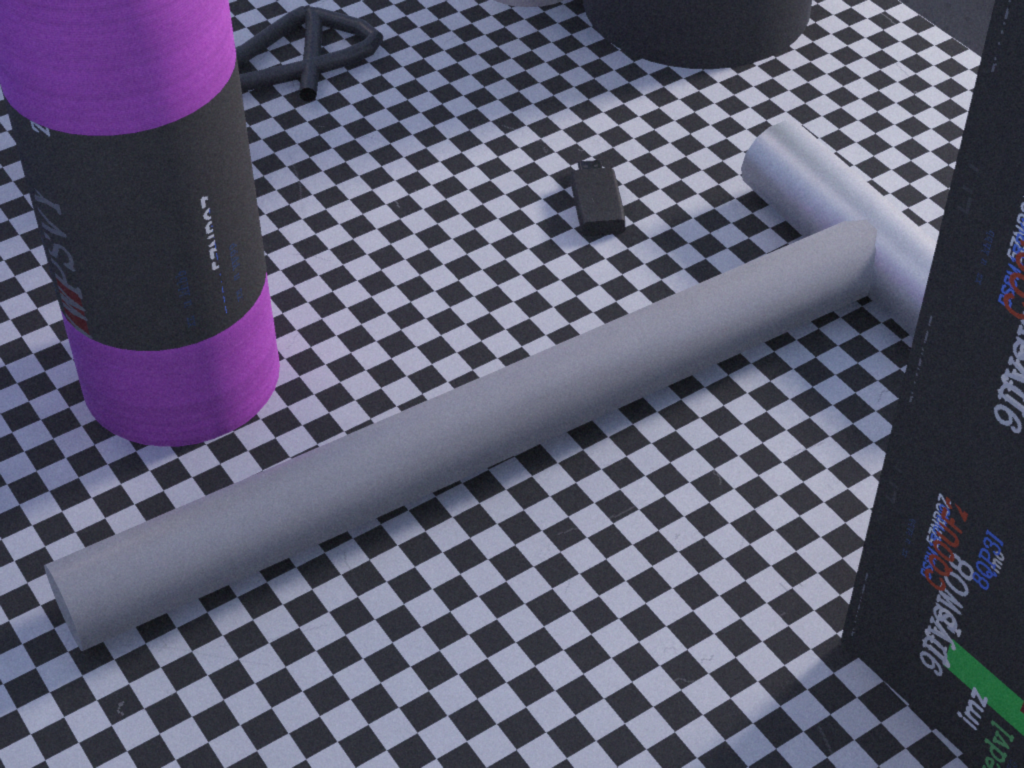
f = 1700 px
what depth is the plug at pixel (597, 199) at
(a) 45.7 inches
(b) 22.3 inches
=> b
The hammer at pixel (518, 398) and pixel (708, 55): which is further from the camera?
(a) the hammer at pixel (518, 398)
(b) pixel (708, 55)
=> b
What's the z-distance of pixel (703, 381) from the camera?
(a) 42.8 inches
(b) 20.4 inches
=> b
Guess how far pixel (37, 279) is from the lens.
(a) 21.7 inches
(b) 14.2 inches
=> a
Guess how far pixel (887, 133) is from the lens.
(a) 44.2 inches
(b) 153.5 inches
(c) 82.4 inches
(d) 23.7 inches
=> d
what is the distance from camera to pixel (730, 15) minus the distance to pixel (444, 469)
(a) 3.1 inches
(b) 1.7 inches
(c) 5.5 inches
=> c
